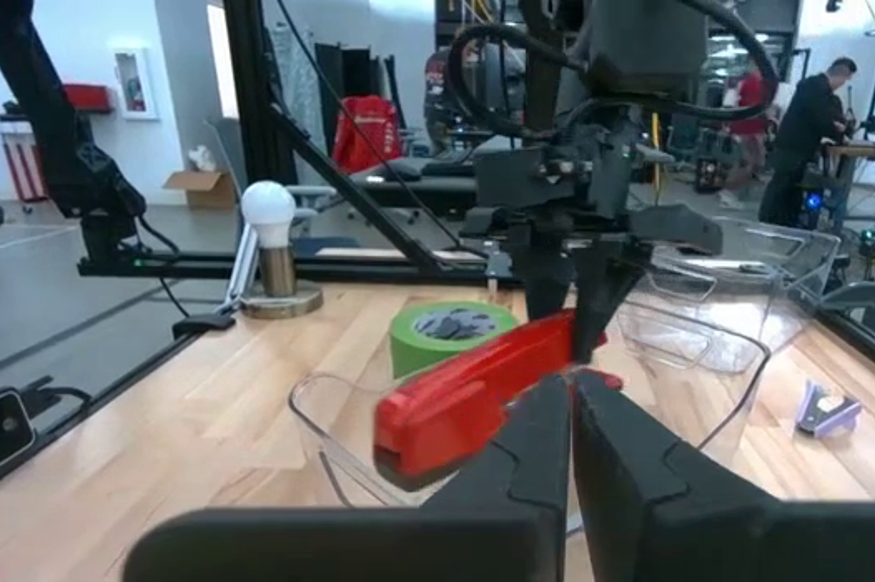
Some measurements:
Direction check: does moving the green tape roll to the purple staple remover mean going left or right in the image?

right

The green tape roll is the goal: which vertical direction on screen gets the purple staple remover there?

up

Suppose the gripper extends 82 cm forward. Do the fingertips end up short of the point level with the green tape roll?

No.

